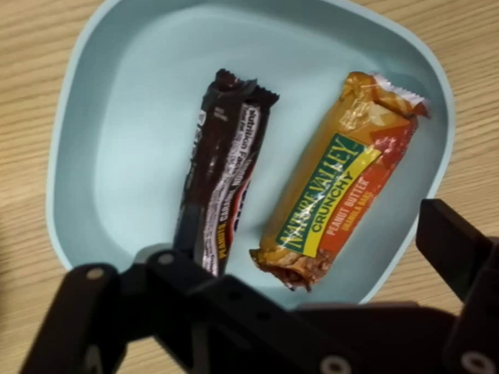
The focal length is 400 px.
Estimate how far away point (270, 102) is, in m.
0.188
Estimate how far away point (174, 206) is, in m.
0.233
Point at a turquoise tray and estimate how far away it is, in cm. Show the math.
Position in the image: (272, 29)
Opposite edges: (59, 103), (444, 171)
Size in the image = sqrt((444 - 59)^2 + (171 - 103)^2) = 391 px
True size ≈ 19.0 cm
Distance = focal length * true size / size in the image = 400 * 19.0 / 391 = 19.4 cm
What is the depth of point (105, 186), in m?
0.225
